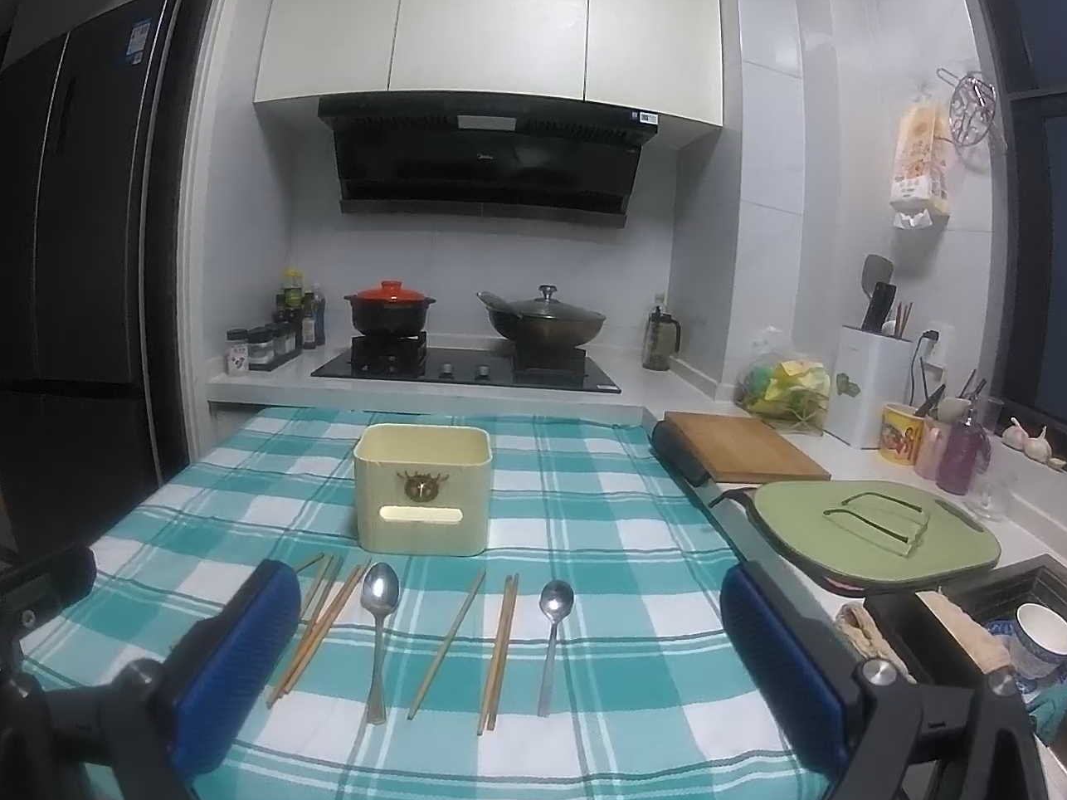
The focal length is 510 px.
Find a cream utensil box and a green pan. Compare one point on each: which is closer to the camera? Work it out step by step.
Cream utensil box: at (422, 480), depth ≈ 57.2 cm
Green pan: at (859, 536), depth ≈ 51.5 cm
Depths: 51.5 < 57.2
Closer: green pan
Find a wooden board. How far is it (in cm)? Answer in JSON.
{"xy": [740, 451], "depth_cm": 79.4}
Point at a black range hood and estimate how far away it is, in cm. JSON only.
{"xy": [496, 154], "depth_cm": 132.6}
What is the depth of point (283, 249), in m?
1.470
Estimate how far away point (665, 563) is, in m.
0.611
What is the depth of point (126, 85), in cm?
79.5
